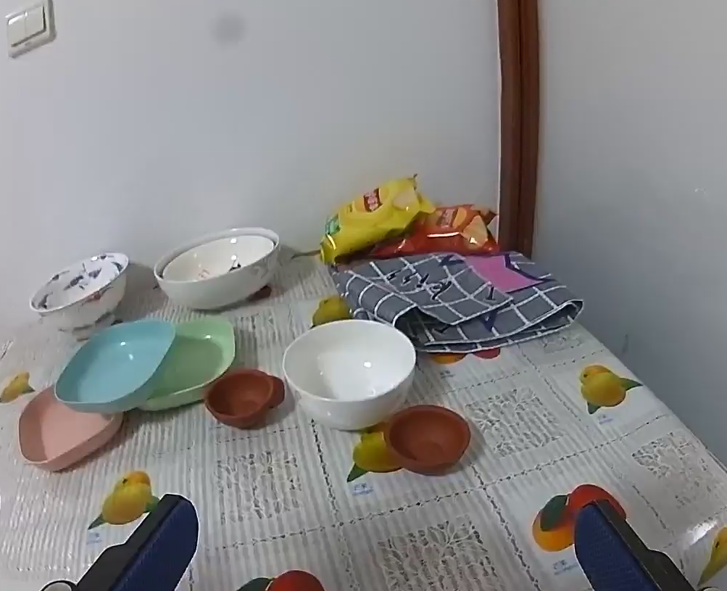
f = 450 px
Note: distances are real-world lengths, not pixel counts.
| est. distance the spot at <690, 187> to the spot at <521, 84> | 381 mm |
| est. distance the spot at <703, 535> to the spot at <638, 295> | 390 mm |
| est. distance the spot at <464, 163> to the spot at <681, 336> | 490 mm |
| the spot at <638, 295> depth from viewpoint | 565 mm |
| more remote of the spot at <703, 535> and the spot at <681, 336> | The spot at <681, 336> |
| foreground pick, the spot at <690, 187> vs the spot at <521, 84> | The spot at <690, 187> |
